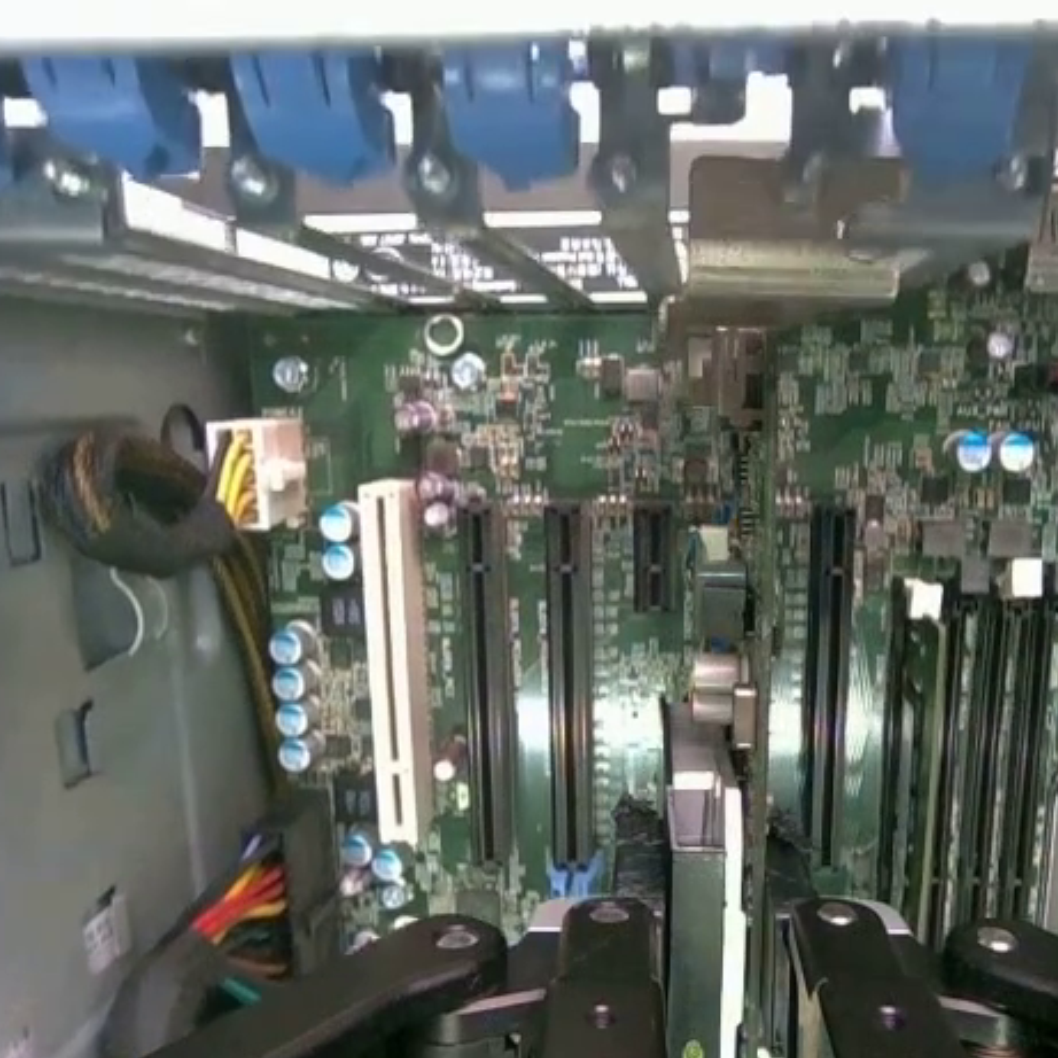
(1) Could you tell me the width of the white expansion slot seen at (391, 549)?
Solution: roughly 0.5 inches
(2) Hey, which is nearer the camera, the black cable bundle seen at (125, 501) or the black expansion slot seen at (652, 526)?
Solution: the black cable bundle
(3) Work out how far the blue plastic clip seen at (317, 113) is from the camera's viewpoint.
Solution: roughly 3.3 inches
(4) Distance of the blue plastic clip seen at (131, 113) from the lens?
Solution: roughly 3.4 inches
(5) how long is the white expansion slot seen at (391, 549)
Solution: roughly 3.4 inches
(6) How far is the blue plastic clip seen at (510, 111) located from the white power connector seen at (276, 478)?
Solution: roughly 5.2 inches
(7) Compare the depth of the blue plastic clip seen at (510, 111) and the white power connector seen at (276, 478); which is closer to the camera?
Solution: the blue plastic clip
